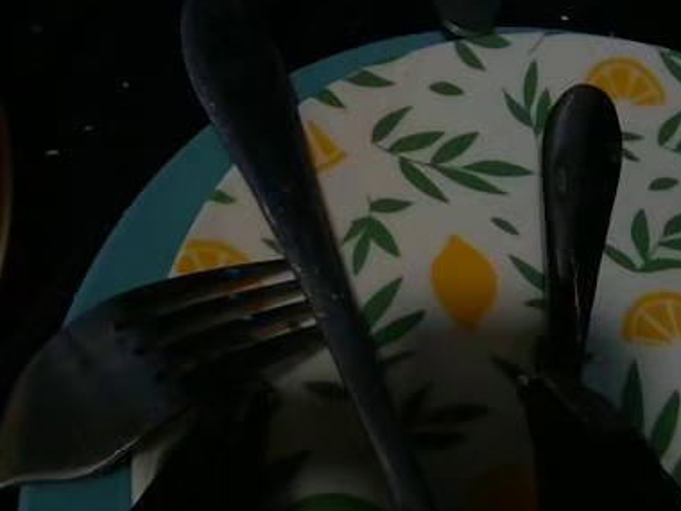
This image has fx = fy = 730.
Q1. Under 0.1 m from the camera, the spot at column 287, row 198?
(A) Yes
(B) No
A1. B

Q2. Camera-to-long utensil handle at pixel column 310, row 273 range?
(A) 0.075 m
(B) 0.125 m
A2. B

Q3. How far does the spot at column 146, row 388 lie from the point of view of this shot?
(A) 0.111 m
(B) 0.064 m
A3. A

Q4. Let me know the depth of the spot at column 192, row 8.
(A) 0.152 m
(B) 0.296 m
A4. A

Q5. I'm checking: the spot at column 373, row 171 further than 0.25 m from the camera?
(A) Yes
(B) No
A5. B

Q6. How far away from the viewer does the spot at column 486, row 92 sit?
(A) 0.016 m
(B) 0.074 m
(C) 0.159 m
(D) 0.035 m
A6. C

